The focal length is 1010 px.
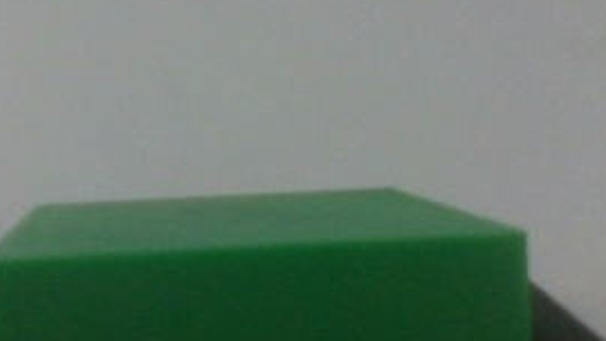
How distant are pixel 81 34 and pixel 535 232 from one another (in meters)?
0.12

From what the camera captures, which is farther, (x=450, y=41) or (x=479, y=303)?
(x=450, y=41)

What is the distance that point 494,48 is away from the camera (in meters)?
0.27

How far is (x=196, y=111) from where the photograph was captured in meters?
0.25

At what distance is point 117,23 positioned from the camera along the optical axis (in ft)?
0.82

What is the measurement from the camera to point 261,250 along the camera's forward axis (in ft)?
0.33

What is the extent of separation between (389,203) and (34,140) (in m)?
0.09

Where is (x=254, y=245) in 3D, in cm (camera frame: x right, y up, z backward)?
(-0.5, -0.7, -10.1)

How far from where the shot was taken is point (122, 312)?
0.322 ft

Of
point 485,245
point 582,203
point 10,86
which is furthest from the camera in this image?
point 582,203

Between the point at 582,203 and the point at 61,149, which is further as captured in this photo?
the point at 582,203

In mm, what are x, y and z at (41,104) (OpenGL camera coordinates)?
(-64, 16, -246)

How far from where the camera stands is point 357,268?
10.3 cm

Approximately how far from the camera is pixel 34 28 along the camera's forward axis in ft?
0.81

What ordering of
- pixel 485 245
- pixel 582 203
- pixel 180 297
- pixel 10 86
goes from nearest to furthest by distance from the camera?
pixel 180 297 < pixel 485 245 < pixel 10 86 < pixel 582 203

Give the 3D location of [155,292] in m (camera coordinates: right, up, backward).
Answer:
(-0.014, -0.012, -0.099)

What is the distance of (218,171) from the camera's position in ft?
0.83

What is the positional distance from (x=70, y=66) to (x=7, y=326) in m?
0.16

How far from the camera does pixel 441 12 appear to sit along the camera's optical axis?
264 mm

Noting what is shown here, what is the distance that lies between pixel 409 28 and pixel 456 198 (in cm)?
4.5

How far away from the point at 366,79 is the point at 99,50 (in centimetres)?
6.8
